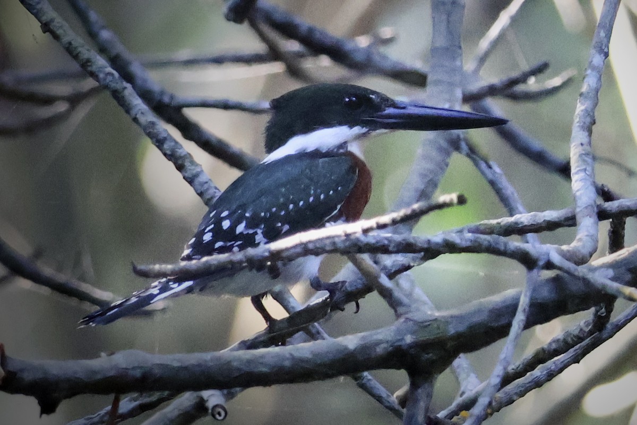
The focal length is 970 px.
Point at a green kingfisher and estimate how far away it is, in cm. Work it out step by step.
Position in the image: (296, 185)
Edges: (79, 322), (411, 102)
Apparent size = sqrt((411 - 79)**2 + (322 - 102)**2) = 398 px
Real size ~ 13.8 cm
Depth = focal length * real size / apparent size = 970 * 13.8 / 398 = 33.6 cm
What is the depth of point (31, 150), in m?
0.35
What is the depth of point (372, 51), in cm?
36.1
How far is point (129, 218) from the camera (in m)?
0.34
